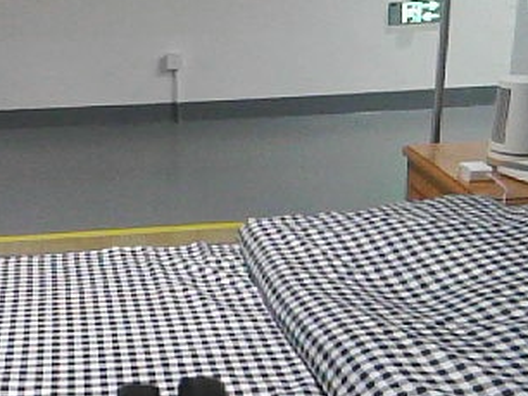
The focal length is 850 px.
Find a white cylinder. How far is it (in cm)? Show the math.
Position in the image: (520, 134)
Endpoints: (517, 155), (522, 75)
Apparent span = √((522 - 517)² + (155 - 75)²) = 80 px
Actual span ≈ 18.1 cm
Depth = focal length × actual span / apparent span = 850 × 18.1 / 80 = 192.3 cm
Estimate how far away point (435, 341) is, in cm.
101.5
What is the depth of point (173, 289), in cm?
135.2
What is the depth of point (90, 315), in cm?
127.1
